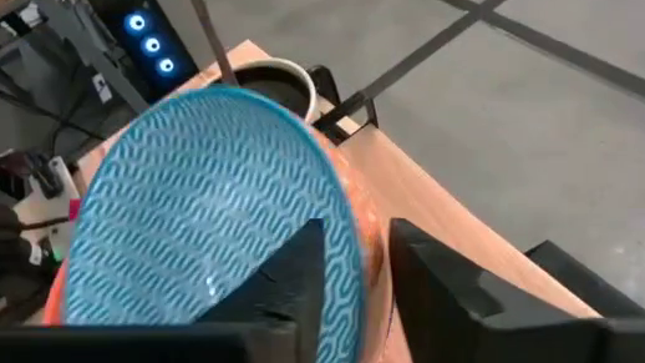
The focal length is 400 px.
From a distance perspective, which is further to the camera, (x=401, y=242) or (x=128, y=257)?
(x=128, y=257)

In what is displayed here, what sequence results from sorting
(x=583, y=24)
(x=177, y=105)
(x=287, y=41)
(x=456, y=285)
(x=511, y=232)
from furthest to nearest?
(x=287, y=41), (x=583, y=24), (x=511, y=232), (x=177, y=105), (x=456, y=285)

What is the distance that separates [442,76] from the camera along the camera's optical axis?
1519 mm

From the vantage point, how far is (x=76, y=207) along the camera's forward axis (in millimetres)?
499

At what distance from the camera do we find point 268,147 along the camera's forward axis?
0.150 m

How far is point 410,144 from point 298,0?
110.4cm

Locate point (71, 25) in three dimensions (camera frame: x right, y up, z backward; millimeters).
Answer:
(-757, 469, -1220)

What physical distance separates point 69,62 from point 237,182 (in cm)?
220.8

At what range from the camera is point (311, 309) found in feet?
0.242

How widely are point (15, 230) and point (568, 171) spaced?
131.1 centimetres

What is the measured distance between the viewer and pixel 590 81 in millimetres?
1335

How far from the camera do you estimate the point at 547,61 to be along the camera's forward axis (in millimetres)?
1426

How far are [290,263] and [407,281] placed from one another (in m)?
0.029

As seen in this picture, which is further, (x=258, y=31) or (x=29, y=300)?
(x=258, y=31)

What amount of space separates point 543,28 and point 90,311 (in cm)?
175.8

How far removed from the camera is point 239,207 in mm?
161

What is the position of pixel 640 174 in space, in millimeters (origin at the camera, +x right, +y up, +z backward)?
(907, 21, -1135)

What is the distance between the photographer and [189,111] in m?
0.155

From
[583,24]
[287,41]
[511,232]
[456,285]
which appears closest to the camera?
[456,285]

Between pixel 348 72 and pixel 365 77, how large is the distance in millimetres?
84

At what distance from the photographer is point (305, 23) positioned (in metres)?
1.925

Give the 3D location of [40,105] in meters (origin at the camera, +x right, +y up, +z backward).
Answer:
(-1.263, 0.340, -1.820)

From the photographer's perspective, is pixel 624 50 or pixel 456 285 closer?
pixel 456 285
